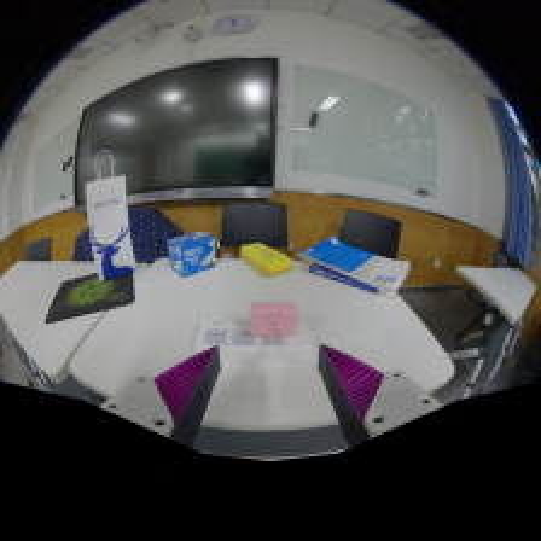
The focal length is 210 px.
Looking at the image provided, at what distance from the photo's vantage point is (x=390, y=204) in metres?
1.583

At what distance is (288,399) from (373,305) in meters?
0.314

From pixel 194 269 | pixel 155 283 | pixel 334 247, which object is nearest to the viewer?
pixel 155 283

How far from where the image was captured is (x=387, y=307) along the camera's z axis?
1.433 feet

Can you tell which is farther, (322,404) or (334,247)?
(334,247)

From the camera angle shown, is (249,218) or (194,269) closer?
(194,269)

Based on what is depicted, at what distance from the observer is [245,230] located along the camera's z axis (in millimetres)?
1339

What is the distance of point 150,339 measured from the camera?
314mm

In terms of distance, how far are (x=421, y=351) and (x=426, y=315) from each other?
1.870 m

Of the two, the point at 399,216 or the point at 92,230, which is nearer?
the point at 92,230

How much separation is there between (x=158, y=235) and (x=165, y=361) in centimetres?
109.8

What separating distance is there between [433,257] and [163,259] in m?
2.511

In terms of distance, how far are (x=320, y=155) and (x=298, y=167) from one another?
0.200 metres

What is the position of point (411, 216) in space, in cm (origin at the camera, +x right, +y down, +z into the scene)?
(134.7, -51.1, 164.0)

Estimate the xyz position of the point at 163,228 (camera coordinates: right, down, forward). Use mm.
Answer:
(-703, -271, 1235)

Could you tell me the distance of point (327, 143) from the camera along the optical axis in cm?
137.0

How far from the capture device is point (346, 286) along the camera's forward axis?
0.529m

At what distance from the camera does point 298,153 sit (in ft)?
4.617

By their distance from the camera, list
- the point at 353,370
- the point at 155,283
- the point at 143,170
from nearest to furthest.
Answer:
the point at 353,370, the point at 155,283, the point at 143,170

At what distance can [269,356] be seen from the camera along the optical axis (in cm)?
29.2

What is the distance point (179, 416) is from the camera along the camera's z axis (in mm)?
71

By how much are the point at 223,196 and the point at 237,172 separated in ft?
0.656

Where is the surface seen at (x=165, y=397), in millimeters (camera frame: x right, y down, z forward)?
(-54, 65, 83)
